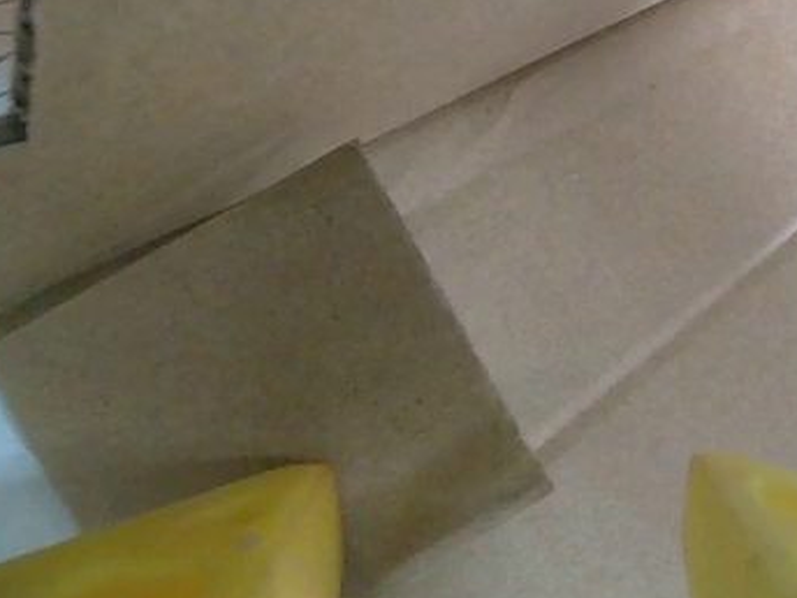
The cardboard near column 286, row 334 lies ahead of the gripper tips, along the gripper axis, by 0.8 in.
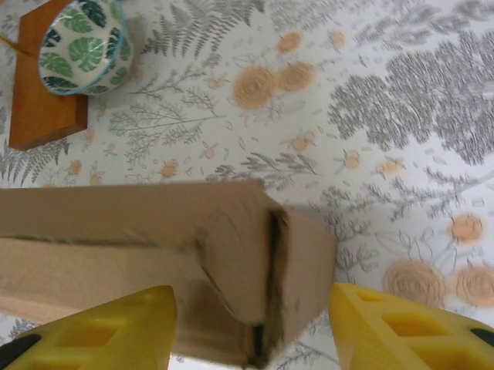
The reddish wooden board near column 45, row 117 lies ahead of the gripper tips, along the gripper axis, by 12.2 in.
